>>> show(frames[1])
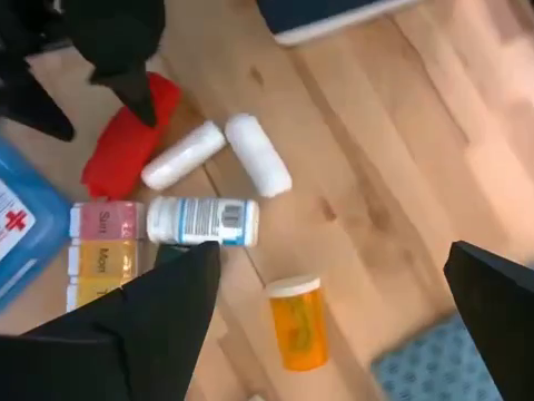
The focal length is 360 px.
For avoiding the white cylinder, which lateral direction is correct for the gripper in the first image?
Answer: right
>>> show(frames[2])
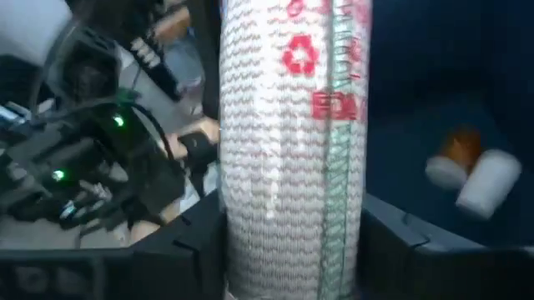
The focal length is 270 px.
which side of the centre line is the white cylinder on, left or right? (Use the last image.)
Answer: right
